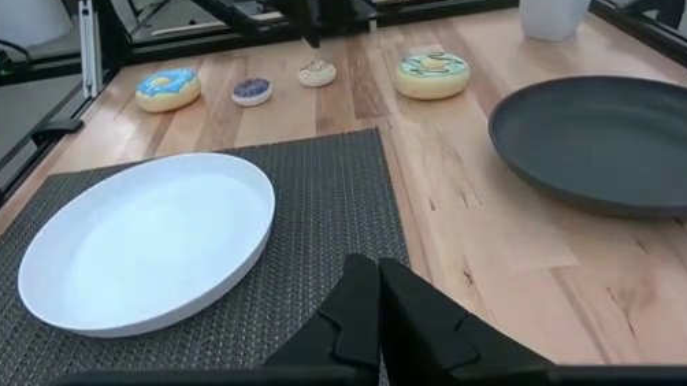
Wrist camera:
Query: Someone directly in front of the camera, looking back at it, wants to face the black plate located at <635, 147>. Should they turn right or left?
[A] right [B] left
Result: B
Query: Suppose a half-photo thumbnail must include the white plate located at <151, 244>. Which half, left or right, should it show?
[A] left [B] right
Result: A
